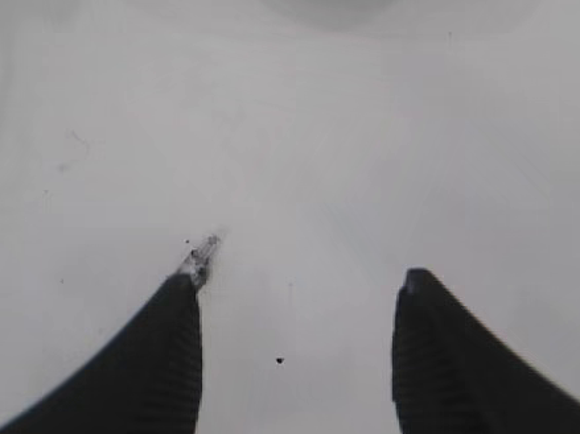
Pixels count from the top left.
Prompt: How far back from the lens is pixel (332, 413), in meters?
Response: Roughly 0.340 meters from the viewpoint.

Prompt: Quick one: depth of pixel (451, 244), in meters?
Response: That's 0.318 meters.

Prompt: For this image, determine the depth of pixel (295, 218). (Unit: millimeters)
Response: Approximately 332 millimeters.

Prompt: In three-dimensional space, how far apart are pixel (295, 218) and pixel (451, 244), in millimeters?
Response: 78 millimeters

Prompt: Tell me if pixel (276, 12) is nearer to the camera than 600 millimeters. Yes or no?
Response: Yes

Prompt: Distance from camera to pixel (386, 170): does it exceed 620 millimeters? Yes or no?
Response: No

